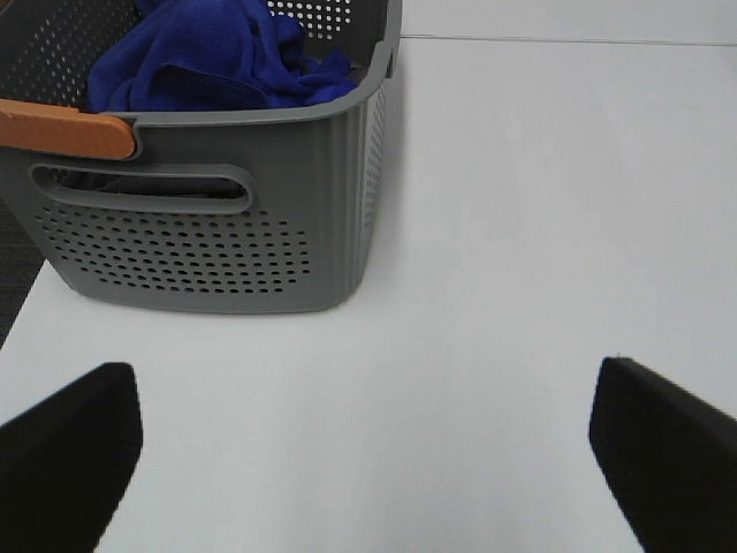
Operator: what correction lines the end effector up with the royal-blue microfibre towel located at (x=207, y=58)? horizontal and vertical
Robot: left: 129 mm, up: 54 mm
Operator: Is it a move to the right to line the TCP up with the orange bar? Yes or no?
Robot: no
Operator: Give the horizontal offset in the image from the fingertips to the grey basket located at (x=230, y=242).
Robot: left: 81 mm
